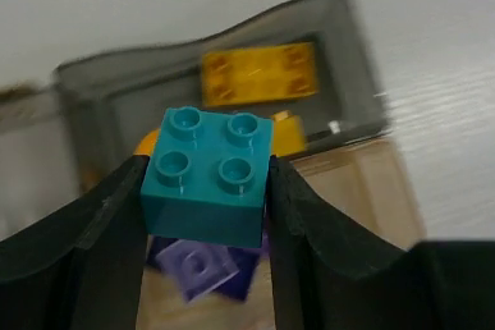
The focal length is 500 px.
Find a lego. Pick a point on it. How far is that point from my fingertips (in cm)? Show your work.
Where the fingertips would meet: pixel (206, 166), depth: about 14.9 cm
Lego: pixel (204, 182), depth: about 12.5 cm
Forward = object depth - fingertip depth = 12.5 - 14.9 = -2.4 cm
Right of the fingertips: about 0.0 cm
Down from the fingertips: about 0.1 cm
Straight-line distance = sqrt(forward^2 + right^2 + down^2) = sqrt((-2.4)^2 + 0.0^2 + 0.1^2) = 2.4 cm
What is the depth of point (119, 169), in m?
0.13
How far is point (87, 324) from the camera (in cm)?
8.1
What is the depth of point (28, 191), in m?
0.31
